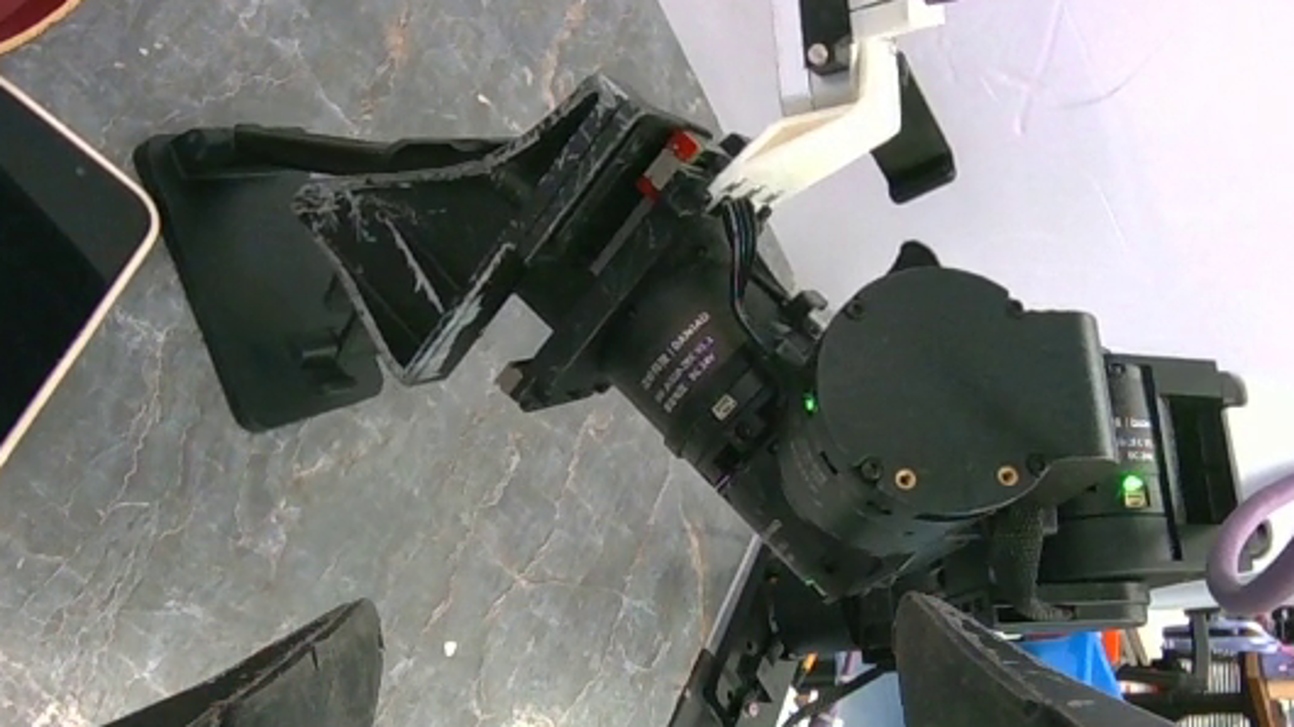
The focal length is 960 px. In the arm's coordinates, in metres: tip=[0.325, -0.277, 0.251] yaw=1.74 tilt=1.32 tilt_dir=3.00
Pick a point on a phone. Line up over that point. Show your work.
Phone: pixel (1, 240)
Spot straight below the gripper: (49, 695)
Error right in the image: about -0.043 m
Error up in the image: about 0.137 m
Image right, in the arm's axes = (cos(yaw), sin(yaw)) = (cos(1.74), sin(1.74)) = (-0.168, 0.986)
Image up, in the arm's axes = (-sin(yaw), cos(yaw)) = (-0.986, -0.168)
Move = error right * image right + error up * image up = -0.043 * (-0.168, 0.986) + 0.137 * (-0.986, -0.168) = (-0.128, -0.065) m
New position = tip + move = (0.325, -0.277) + (-0.128, -0.065) = (0.197, -0.342) m
Length of the move = sqrt((-0.128)^2 + (-0.065)^2) = 0.144 m
Already lined up (within 0.02 m)? 0.144 >= 0.02, so no
